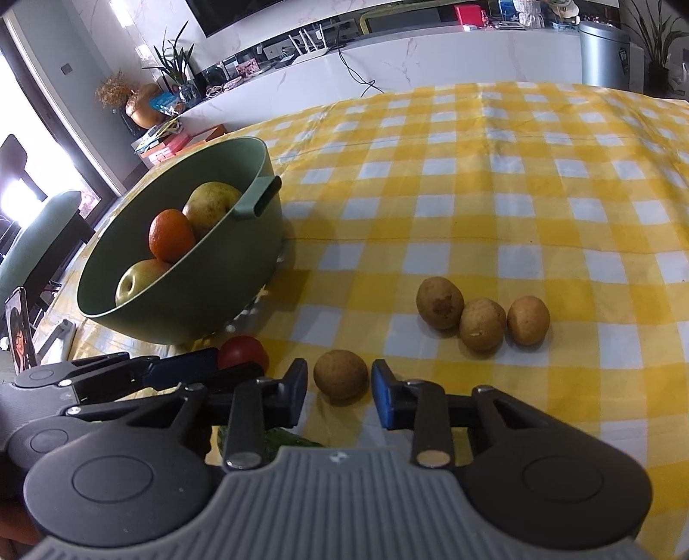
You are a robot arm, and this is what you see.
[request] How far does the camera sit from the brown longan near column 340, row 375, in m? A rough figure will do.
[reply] Around 0.16 metres.
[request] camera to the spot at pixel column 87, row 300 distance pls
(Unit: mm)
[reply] That's 203 millimetres.
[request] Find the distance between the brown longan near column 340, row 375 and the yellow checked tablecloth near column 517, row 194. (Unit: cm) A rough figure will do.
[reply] Straight line: 19 centimetres.
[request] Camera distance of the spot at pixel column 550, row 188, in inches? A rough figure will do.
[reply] 8 inches, roughly.
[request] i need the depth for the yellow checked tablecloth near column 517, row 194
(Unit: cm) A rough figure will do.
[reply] It's about 22 centimetres away.
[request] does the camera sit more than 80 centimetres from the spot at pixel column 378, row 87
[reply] Yes
